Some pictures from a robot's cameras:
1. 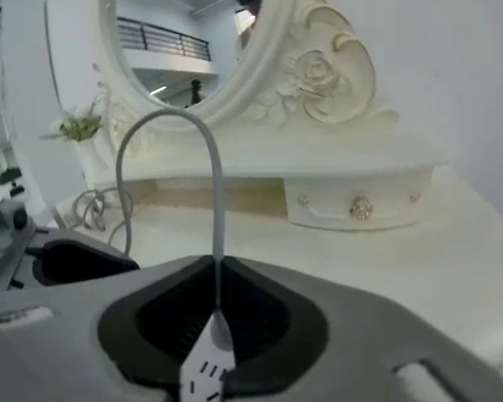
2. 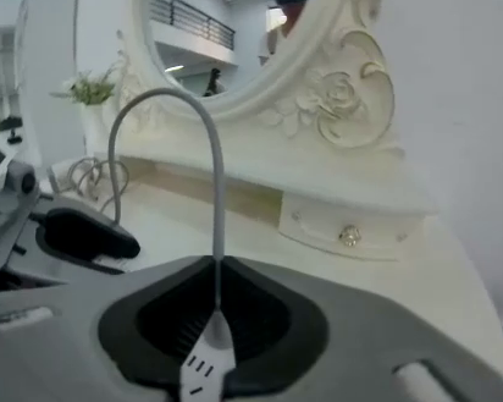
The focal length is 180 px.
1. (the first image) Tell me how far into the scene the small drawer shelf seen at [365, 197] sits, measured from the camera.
7.4 inches
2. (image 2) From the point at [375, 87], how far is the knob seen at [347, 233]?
8.2 inches
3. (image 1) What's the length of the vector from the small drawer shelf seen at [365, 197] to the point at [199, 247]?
8.3 inches
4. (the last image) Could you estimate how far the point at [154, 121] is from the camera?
16.0 inches
